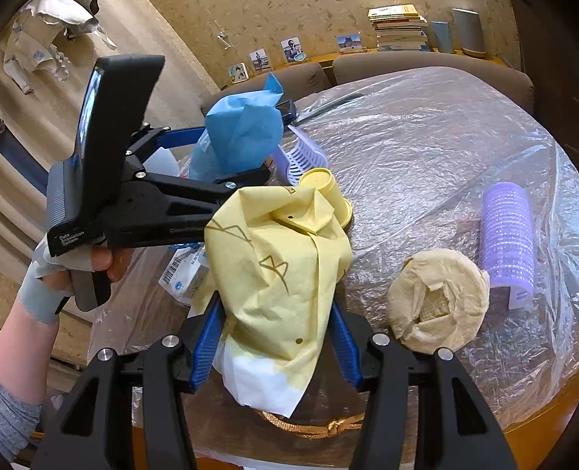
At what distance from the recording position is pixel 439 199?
0.476 feet

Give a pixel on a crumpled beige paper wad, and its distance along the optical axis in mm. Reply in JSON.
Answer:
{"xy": [439, 300], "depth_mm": 87}

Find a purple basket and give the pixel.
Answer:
(300, 158)

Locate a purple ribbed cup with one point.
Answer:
(506, 233)

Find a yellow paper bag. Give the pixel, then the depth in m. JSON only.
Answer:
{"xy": [283, 274], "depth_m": 0.093}

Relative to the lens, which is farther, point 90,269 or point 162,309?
point 162,309

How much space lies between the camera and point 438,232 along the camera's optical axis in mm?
134

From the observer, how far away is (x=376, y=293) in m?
0.133

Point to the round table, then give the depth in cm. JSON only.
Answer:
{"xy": [437, 140], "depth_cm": 17.3}

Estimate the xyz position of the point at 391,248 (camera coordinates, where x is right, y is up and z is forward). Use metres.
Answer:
(0.069, -0.008, 0.144)

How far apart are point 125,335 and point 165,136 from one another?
0.768 ft

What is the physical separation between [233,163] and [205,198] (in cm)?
4.4

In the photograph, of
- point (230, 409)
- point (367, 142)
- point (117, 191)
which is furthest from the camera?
point (367, 142)

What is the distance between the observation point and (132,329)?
20.7 cm

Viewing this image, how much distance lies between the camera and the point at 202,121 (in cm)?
135.2

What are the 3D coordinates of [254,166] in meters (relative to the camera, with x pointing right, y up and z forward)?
(-0.026, 0.051, 0.163)

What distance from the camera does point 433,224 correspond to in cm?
13.8

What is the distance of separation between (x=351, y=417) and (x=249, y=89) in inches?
53.85

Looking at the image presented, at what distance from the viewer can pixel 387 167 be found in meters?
0.182

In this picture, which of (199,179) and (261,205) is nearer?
(261,205)

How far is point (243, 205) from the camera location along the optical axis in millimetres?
104

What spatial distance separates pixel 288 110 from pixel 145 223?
0.257 meters
